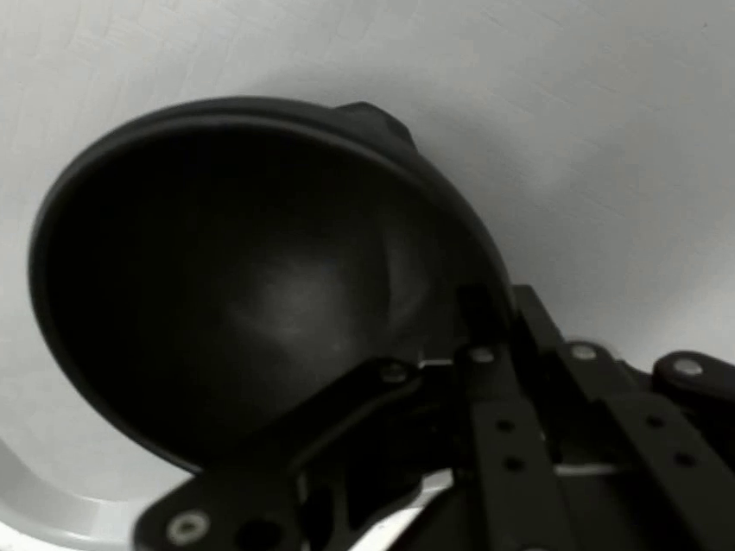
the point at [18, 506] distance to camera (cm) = 30
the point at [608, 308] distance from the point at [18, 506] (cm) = 27
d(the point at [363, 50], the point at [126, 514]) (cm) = 25
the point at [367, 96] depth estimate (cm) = 19
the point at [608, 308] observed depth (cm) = 23
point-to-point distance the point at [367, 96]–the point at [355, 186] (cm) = 3
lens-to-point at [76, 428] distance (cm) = 28
